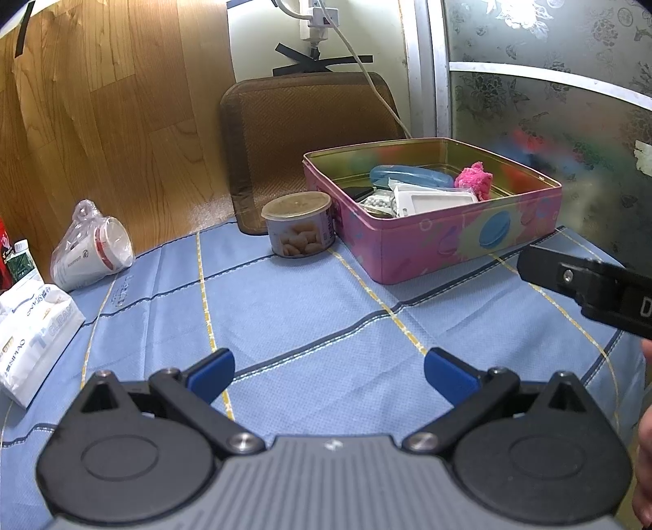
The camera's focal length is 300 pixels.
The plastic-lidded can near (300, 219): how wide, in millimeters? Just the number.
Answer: 73
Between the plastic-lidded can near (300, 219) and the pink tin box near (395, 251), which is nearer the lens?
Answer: pink tin box
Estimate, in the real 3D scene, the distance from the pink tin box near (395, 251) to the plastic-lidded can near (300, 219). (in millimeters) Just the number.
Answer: 111
